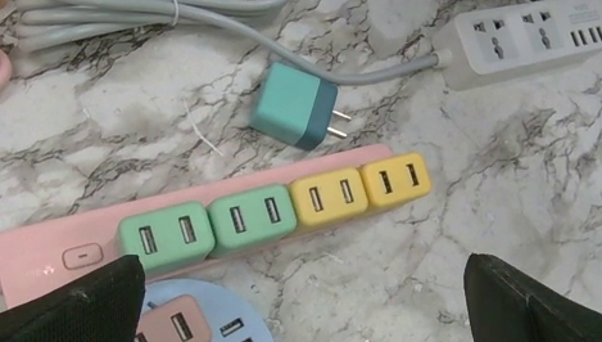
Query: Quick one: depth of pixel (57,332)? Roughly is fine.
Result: Roughly 10 centimeters.
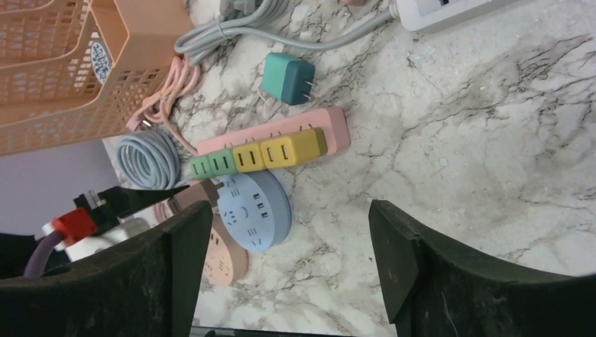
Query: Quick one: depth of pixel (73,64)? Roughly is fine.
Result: Roughly 52 centimeters.
